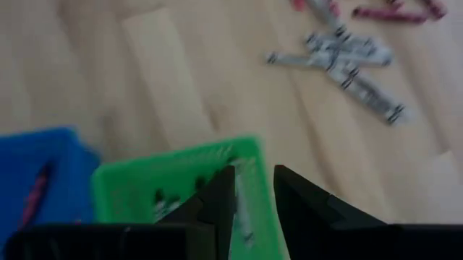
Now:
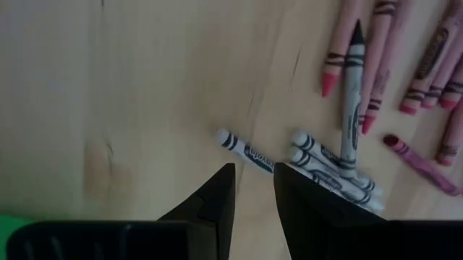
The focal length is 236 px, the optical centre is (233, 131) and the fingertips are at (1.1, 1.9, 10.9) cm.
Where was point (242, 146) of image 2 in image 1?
[280, 55]
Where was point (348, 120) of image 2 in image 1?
[322, 10]
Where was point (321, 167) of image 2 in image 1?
[329, 44]
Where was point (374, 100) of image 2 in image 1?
out of view
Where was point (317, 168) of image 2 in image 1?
[328, 46]
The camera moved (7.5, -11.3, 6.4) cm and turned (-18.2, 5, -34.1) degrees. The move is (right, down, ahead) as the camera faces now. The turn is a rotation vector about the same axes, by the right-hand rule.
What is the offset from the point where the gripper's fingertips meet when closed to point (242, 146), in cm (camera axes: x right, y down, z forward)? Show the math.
In image 1: (280, 55)
Lens distortion: small
Without the rotation = (280, 55) rotated by (18.2, -5, 34.1) degrees = (327, 9)
Parallax in y = 9 - 146 = -137 px
Pixels from centre = 9 - 131 = -122 px
Depth = (focal length * move down - pixels from centre * move ahead) / parallax = (236 * (-11.3) - (-122) * 6.4) / (-137) = (-2666.8 - (-780.8)) / (-137) = -1886 / (-137) = 13.8 cm
Right of the camera = (x - centre x) * depth / focal length = (242 - 233) * 13.8 / 236 = 0.5 cm
Down from the camera = (y - centre y) * depth / focal length = (146 - 131) * 13.8 / 236 = 0.9 cm
From the fingertips = (right, down, depth) - fingertips = (0.5, 0.9, 13.8) - (1.1, 1.9, 10.9) = (-0.6, -1.0, 2.9) cm
Between the fingers? no
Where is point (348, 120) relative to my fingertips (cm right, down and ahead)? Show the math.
In image 1: (322, 10)
Lens distortion: small
Without the rotation = (322, 10) rotated by (18.2, -5, 34.1) degrees = (398, -8)
Parallax in y = -8 - 120 = -128 px
Pixels from centre = -8 - 131 = -139 px
Depth = (focal length * move down - pixels from centre * move ahead) / parallax = (236 * (-11.3) - (-139) * 6.4) / (-128) = (-2666.8 - (-889.6)) / (-128) = -1777.2 / (-128) = 13.9 cm
Right of the camera = (x - centre x) * depth / focal length = (348 - 233) * 13.9 / 236 = 6.8 cm
Down from the camera = (y - centre y) * depth / focal length = (120 - 131) * 13.9 / 236 = -0.6 cm
From the fingertips = (right, down, depth) - fingertips = (6.8, -0.6, 13.9) - (1.1, 1.9, 10.9) = (5.7, -2.5, 3.0) cm
Between the fingers? no
